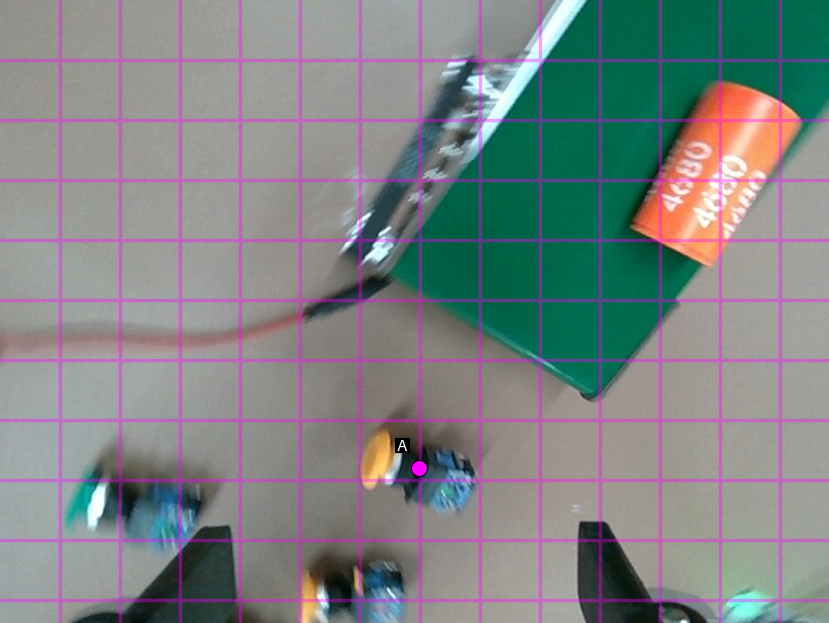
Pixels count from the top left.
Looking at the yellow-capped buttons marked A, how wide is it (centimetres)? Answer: 4.3
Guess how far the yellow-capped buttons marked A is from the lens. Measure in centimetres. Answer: 41.5
